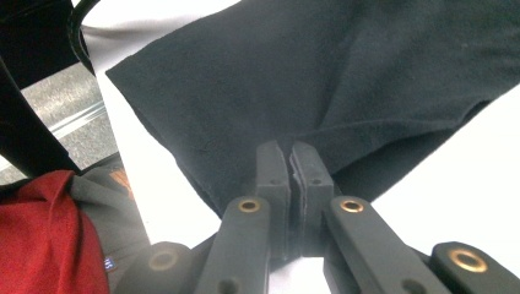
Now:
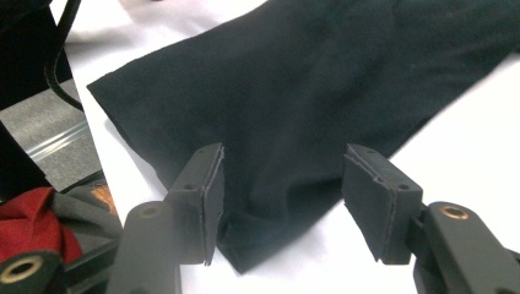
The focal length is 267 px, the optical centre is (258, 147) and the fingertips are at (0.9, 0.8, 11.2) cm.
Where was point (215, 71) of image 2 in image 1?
[248, 55]
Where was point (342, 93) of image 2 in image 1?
[384, 70]
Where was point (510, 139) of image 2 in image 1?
out of view
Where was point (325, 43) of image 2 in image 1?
[362, 23]
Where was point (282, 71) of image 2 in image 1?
[319, 54]
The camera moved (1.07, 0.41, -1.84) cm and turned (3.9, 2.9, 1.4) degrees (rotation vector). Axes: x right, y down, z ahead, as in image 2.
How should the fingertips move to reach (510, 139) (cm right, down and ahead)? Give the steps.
Match in image 1: out of view, so can't triangulate
Depth ~ 17.5 cm
Right of the camera ~ 16.7 cm
Down from the camera ~ -0.5 cm
From the fingertips = (right, down, depth) - fingertips = (16.7, -0.5, 17.5) - (0.9, 0.8, 11.2) = (15.8, -1.3, 6.3) cm
Between the fingers? no
